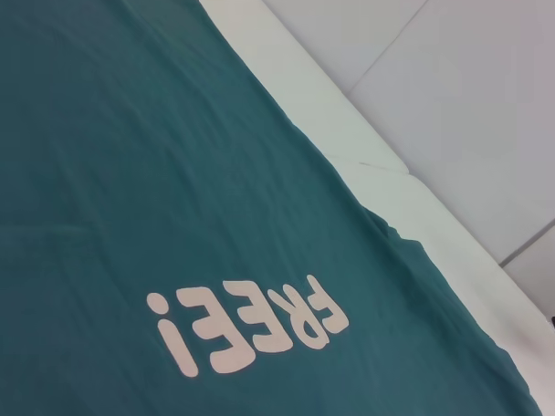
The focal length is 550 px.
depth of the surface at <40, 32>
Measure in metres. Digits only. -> 0.431
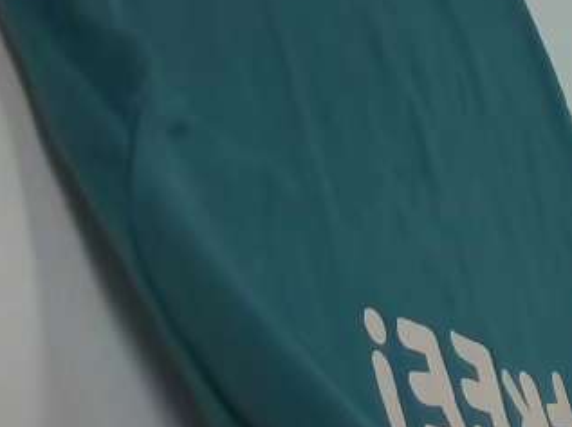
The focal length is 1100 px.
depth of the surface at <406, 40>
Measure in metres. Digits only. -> 0.545
